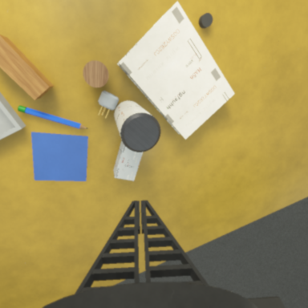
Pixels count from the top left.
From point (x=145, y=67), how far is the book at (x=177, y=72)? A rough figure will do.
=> 0.06 m
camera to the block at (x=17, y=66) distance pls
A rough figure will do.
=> I'd say 0.26 m.
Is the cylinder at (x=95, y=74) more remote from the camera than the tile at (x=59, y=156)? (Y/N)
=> N.
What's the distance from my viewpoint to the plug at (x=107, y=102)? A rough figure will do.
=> 0.32 m, roughly.
